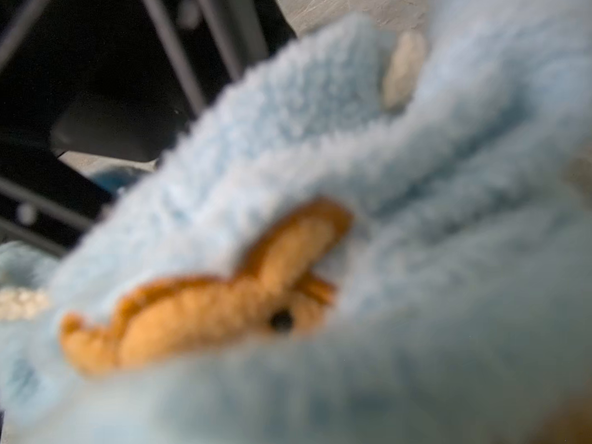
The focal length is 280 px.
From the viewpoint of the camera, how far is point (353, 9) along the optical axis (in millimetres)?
392

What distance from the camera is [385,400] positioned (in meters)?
0.04

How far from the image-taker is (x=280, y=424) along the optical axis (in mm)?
41

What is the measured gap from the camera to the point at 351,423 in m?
0.04

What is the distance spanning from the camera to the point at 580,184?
0.16m

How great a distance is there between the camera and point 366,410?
0.04 m

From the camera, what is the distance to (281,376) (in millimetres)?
43

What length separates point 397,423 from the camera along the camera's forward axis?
0.04 meters
